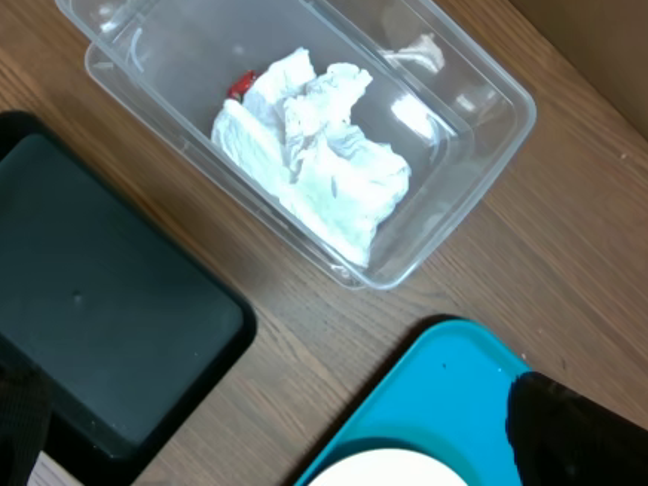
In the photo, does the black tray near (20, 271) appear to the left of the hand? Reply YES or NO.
YES

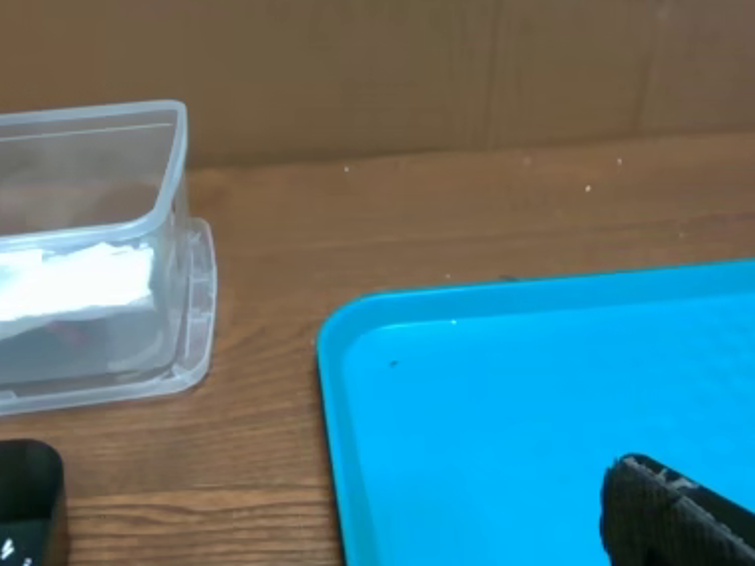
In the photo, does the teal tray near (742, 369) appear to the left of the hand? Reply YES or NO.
NO

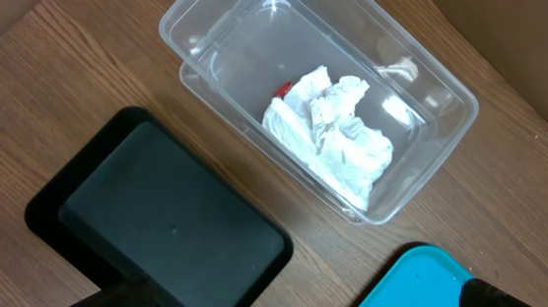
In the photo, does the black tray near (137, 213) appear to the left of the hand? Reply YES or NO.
YES

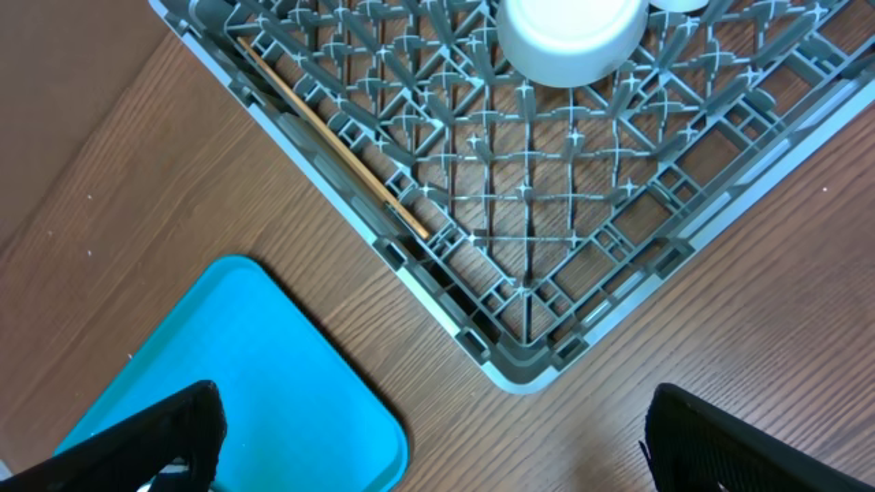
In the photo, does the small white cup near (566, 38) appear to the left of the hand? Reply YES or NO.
NO

